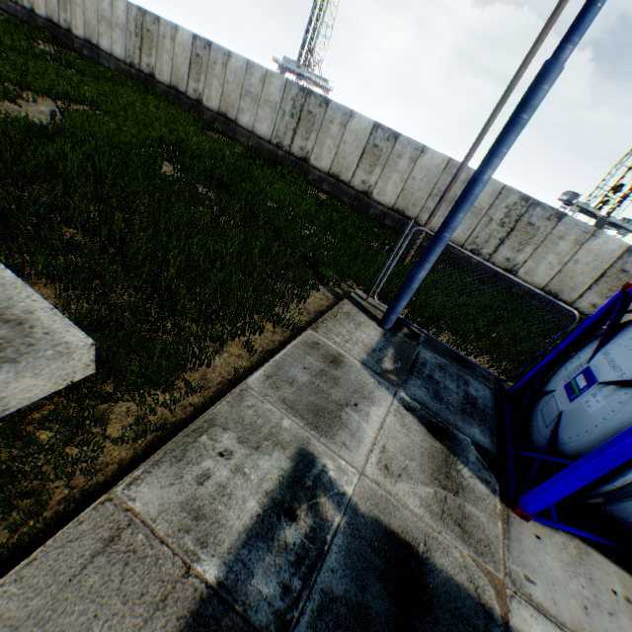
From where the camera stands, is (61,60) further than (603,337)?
Yes

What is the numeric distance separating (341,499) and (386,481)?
75 centimetres

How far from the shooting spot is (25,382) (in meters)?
3.00

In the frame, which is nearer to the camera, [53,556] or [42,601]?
[42,601]

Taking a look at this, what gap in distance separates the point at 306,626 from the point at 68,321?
381 centimetres

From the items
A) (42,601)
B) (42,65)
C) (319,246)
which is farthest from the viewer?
(42,65)

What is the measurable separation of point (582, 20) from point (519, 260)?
416 inches

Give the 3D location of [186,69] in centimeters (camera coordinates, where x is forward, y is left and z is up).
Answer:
(1720, 707, 1341)

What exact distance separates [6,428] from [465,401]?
666 cm

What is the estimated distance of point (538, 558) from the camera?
405 cm

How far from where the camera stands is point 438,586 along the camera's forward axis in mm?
3324

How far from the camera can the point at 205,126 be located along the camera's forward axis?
16.7 m

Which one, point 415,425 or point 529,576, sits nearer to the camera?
point 529,576

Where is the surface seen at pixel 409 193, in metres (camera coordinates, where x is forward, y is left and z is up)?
(14.38, -4.25, 5.60)

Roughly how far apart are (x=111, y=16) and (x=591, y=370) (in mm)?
27517

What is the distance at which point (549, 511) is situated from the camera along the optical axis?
15.4ft

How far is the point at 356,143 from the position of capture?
14.6 m

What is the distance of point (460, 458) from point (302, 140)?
15.7 m

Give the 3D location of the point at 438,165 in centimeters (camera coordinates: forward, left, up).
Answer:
(1348, -525, 643)

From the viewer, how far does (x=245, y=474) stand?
3.46 meters

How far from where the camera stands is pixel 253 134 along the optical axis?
1678 centimetres

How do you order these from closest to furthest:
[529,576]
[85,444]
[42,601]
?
[42,601]
[85,444]
[529,576]

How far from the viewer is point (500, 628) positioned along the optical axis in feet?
10.6
